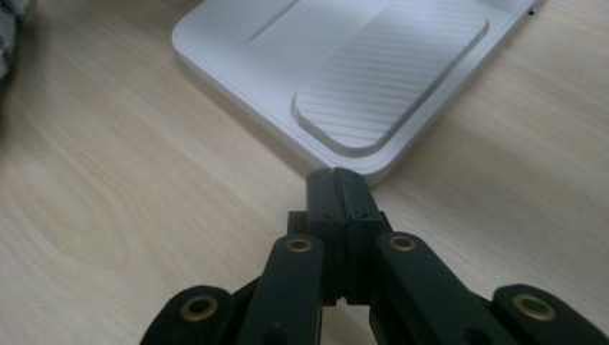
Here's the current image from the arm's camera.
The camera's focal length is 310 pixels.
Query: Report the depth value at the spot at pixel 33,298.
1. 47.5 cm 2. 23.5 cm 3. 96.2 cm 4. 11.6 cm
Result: 4
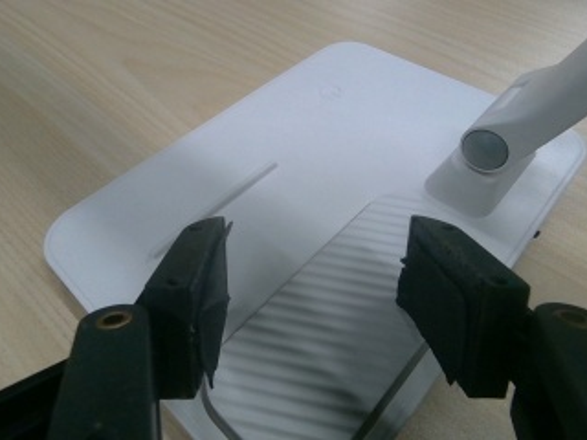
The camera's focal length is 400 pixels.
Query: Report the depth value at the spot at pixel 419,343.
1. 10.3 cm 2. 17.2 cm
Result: 1
